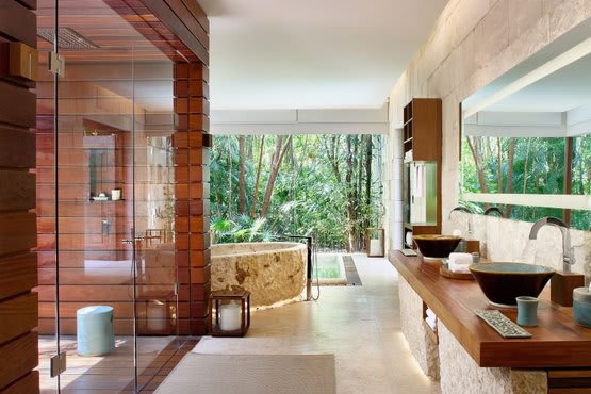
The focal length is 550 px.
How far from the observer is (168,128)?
434 centimetres

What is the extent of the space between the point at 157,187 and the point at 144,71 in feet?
2.77

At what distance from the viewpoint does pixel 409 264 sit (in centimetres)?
364

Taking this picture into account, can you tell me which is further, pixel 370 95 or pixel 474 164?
pixel 370 95

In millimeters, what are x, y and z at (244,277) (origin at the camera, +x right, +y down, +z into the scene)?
(-546, 864, 5989)

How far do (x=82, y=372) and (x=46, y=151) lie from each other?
1.11 m

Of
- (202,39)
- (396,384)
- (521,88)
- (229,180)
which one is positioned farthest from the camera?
(229,180)

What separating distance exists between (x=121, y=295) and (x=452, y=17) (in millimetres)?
3496

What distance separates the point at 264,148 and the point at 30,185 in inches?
413

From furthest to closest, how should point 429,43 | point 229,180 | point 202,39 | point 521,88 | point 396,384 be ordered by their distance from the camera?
1. point 229,180
2. point 429,43
3. point 202,39
4. point 396,384
5. point 521,88

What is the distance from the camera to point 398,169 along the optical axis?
934cm

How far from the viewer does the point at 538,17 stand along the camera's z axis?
2.82 metres

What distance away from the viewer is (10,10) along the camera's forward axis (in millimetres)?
1813

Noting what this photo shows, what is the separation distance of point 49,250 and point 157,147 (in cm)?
179

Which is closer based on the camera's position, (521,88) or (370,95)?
(521,88)

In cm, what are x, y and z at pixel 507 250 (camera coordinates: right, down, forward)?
(129, 33, 331)

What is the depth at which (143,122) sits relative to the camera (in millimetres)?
3744

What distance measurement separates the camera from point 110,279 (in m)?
3.15

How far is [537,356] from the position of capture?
1738 mm

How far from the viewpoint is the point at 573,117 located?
2385 millimetres

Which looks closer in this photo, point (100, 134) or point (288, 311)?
point (100, 134)

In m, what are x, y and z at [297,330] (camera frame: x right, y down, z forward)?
(0.02, 1.25, 5.18)

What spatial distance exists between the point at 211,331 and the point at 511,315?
3366 mm
